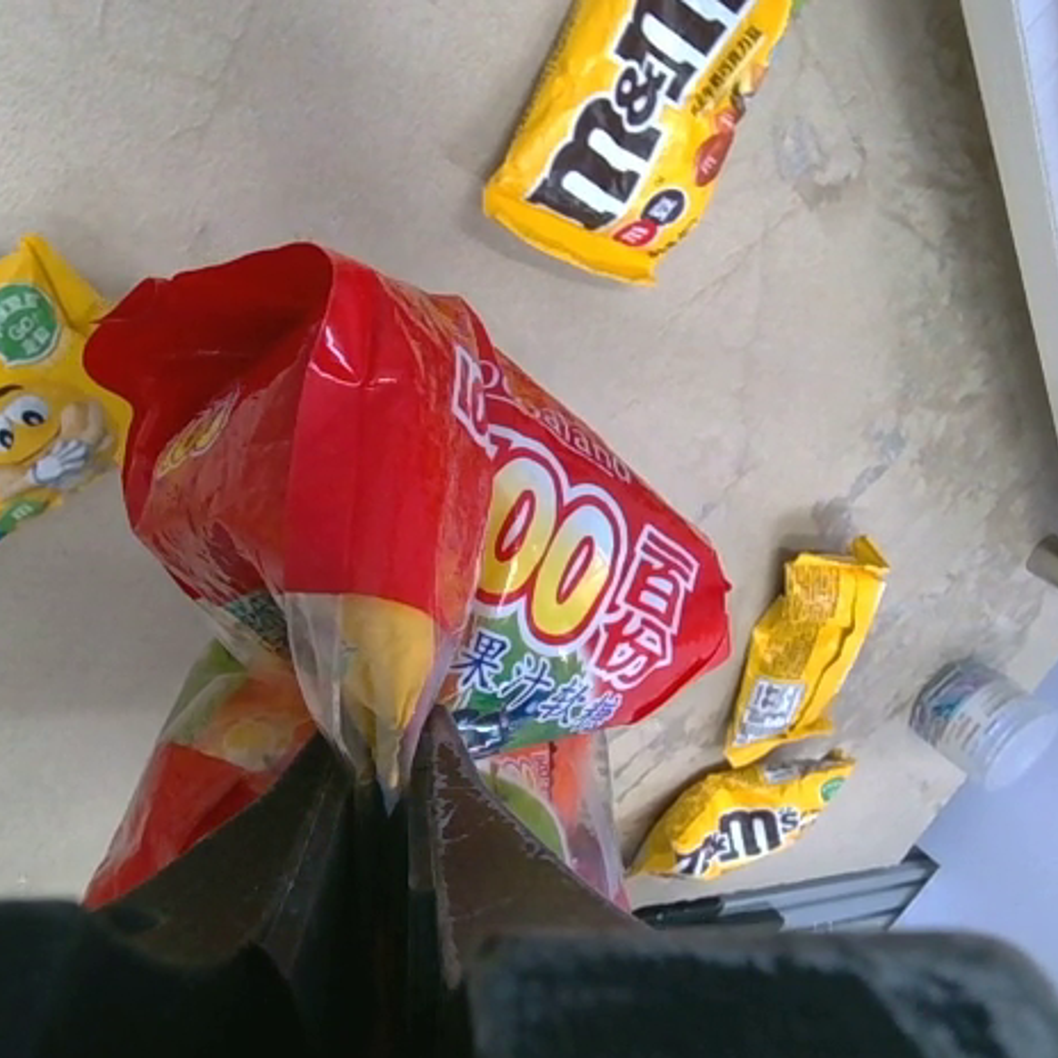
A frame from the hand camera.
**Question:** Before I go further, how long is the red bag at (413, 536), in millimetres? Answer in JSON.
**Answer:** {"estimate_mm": 101}

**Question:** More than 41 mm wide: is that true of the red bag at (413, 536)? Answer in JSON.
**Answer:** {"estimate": true}

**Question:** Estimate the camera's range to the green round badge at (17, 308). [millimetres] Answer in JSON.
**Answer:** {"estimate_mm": 192}

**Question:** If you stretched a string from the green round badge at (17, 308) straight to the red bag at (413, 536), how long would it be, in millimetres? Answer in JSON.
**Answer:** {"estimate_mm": 120}

